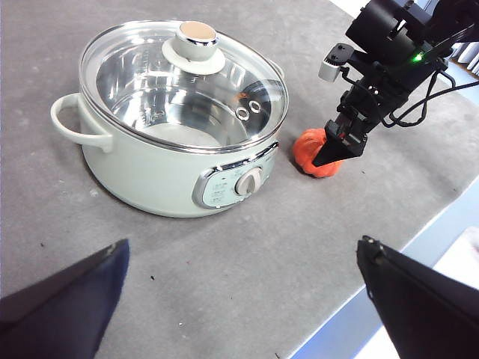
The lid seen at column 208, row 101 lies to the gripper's left.
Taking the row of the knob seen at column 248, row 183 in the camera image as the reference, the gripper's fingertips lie below it.
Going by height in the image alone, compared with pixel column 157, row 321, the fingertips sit higher.
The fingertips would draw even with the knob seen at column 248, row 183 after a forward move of 246 millimeters.
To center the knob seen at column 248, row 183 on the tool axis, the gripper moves 4 millimeters right and 67 millimeters down.
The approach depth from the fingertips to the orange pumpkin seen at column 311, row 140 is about 392 millimeters.
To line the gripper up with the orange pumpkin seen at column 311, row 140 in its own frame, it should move 102 millimeters right and 53 millimeters down.
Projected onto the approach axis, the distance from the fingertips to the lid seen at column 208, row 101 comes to 399 millimeters.
